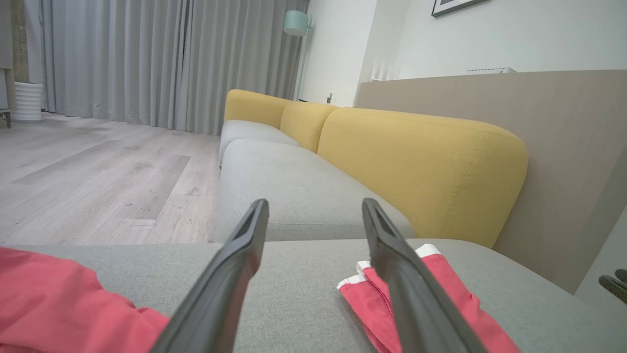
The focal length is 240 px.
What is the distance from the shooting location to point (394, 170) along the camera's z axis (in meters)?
0.918

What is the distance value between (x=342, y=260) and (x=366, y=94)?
162.8 cm

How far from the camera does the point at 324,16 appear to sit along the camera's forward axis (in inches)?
103.76

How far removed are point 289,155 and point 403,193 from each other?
22.10 inches

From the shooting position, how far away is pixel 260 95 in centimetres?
264.4

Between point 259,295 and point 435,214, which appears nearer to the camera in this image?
point 259,295

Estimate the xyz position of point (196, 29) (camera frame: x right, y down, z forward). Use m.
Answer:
(-1.438, -1.954, 2.884)

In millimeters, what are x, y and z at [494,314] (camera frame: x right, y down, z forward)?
(252, 177, 323)

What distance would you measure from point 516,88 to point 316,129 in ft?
3.688

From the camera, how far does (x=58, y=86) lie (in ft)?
8.437

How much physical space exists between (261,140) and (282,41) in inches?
94.37

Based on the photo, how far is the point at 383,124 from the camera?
1035mm

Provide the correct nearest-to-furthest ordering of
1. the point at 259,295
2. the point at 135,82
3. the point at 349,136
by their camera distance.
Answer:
the point at 259,295, the point at 349,136, the point at 135,82

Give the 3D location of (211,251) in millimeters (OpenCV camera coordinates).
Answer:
(-152, 95, 356)

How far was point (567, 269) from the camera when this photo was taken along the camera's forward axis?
26.92 inches

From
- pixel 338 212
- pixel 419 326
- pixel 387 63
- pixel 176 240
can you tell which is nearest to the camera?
pixel 419 326

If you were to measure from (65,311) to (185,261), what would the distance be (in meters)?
0.167

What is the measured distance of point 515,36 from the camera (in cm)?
106.2

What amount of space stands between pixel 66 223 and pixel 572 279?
1.823 metres

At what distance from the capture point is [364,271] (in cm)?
29.2

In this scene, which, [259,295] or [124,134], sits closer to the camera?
[259,295]

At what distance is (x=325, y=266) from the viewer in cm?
35.7

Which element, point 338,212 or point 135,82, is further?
point 135,82
